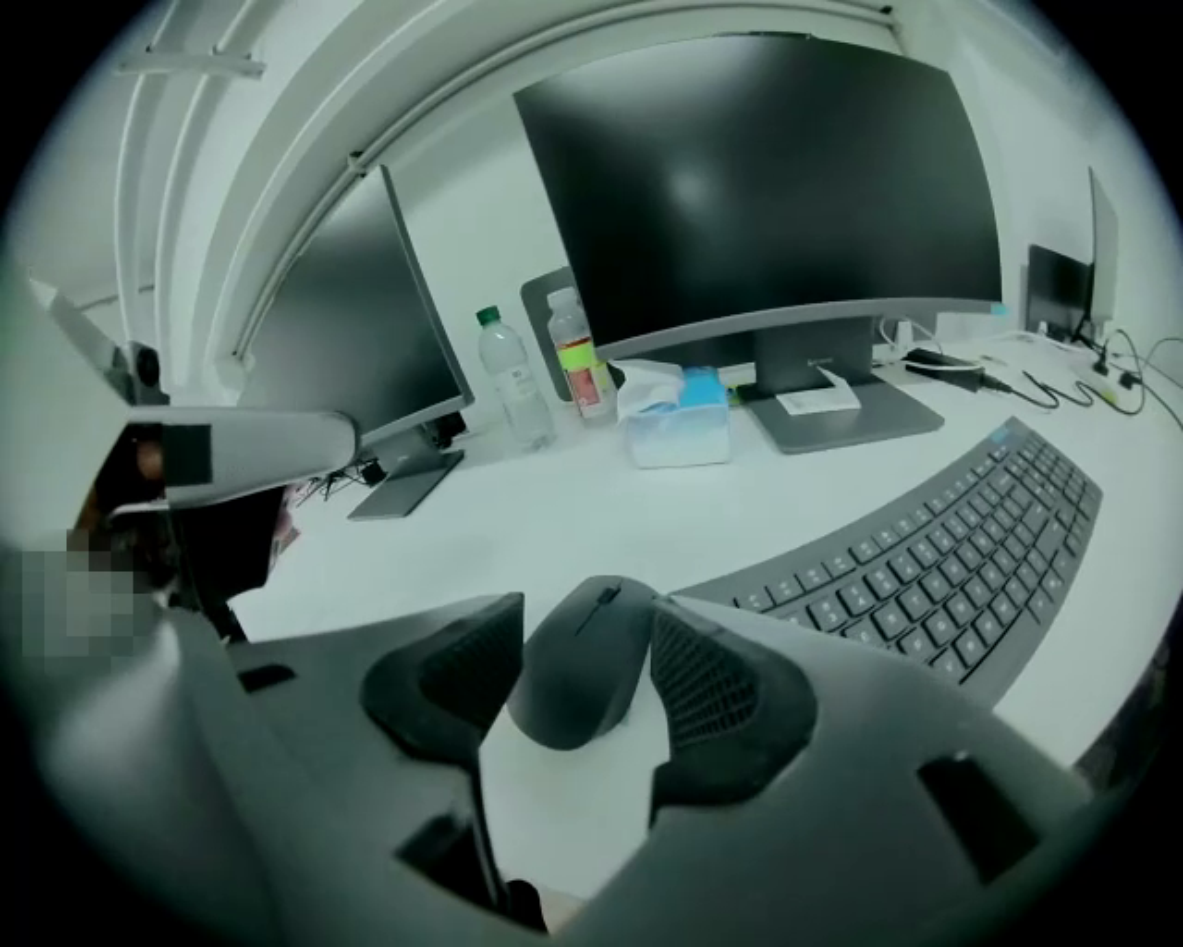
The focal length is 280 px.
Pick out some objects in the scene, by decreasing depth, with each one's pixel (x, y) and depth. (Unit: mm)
clear plastic bottle: [592, 389]; 394 mm
clear plastic bottle: [503, 356]; 355 mm
blue tissue pack: [695, 431]; 255 mm
black computer mouse: [583, 664]; 122 mm

